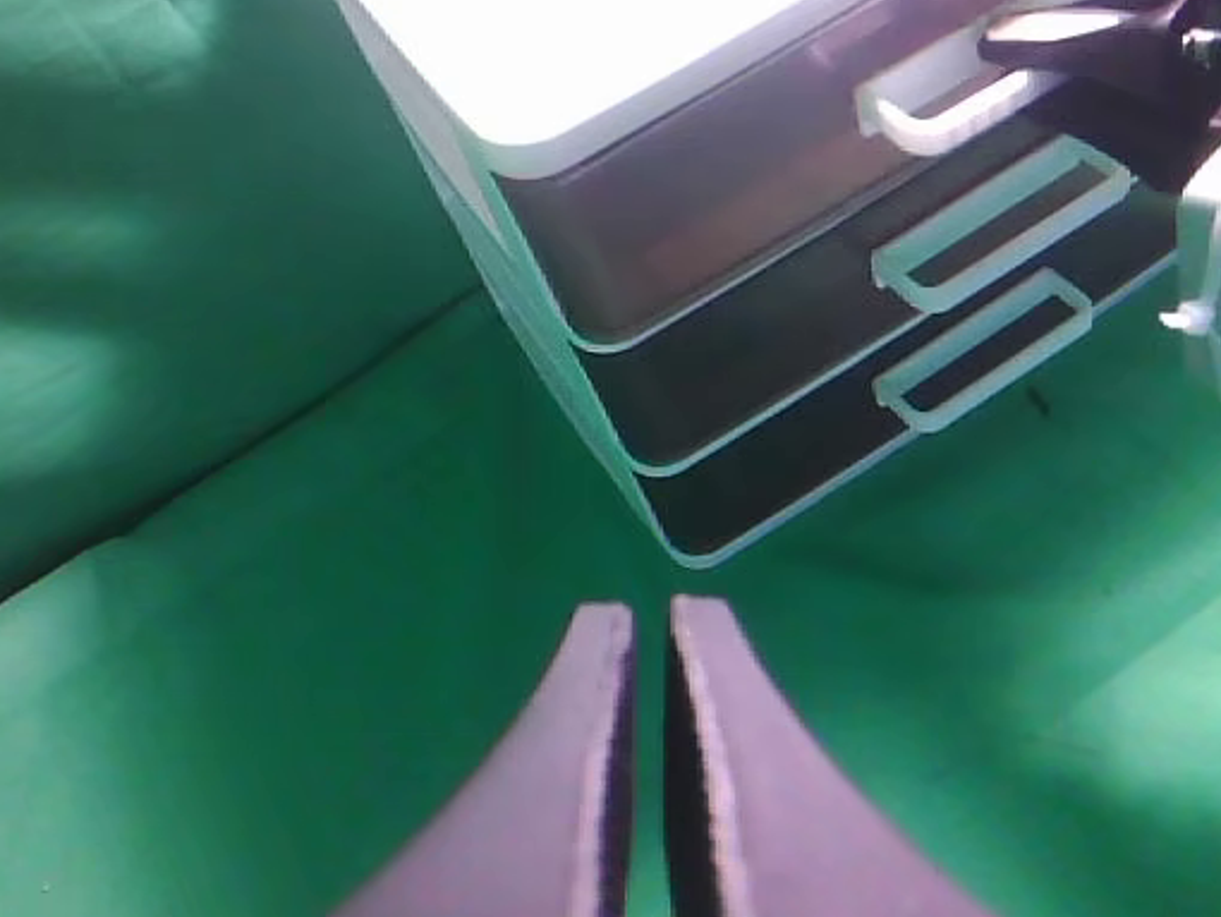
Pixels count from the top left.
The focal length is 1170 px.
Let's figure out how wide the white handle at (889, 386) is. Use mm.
39 millimeters
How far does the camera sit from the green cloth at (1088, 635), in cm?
53.1 centimeters
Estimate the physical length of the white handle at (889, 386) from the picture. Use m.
0.114 meters
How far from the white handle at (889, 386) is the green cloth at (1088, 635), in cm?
14.3 centimeters
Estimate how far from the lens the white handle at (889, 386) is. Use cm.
57.0 centimeters
